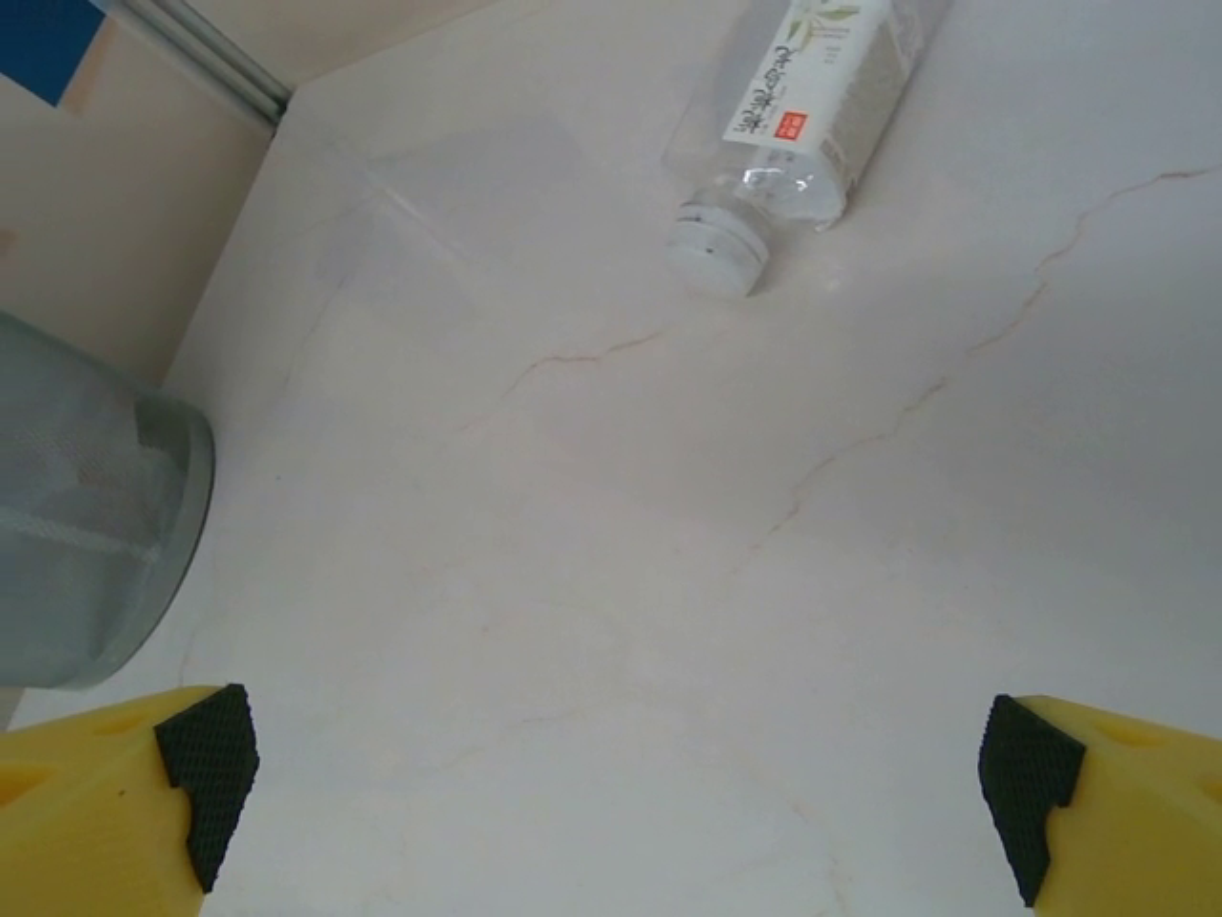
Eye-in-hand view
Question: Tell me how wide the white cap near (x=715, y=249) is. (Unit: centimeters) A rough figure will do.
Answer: Best guess: 4 centimeters.

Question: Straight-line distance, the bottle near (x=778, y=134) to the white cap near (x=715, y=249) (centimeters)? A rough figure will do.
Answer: 5 centimeters or so.

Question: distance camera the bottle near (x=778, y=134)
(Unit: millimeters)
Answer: Around 272 millimeters.

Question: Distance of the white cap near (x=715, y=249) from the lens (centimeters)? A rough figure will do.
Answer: Looks like 28 centimeters.

